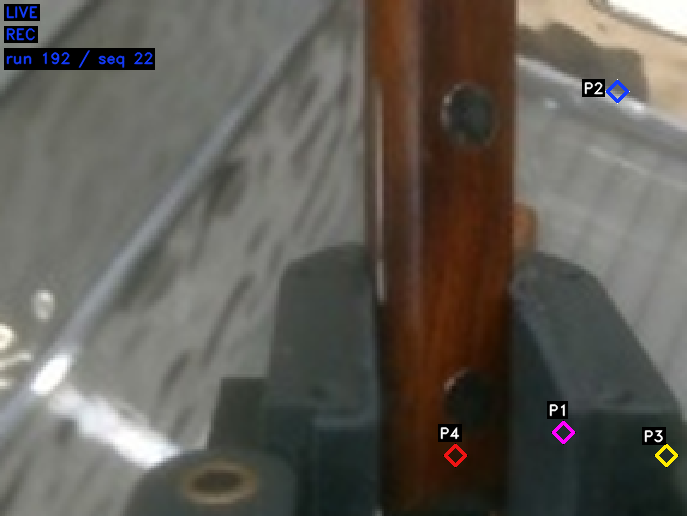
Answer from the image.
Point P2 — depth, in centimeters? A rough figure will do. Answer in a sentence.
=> Seen from the camera, point P2 lies at a depth of 27 centimeters.
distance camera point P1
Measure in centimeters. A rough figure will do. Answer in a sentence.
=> The range from the camera to point P1 is 7 centimeters.
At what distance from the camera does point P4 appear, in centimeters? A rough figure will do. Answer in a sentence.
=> The distance from the camera to point P4 comes out to 9 centimeters.
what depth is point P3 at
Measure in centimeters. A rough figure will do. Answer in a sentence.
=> The photo places point P3 at a depth of 7 centimeters.
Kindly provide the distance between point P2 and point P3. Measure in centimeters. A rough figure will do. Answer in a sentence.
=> Point P2 and point P3 sit about 22 centimeters from each other.
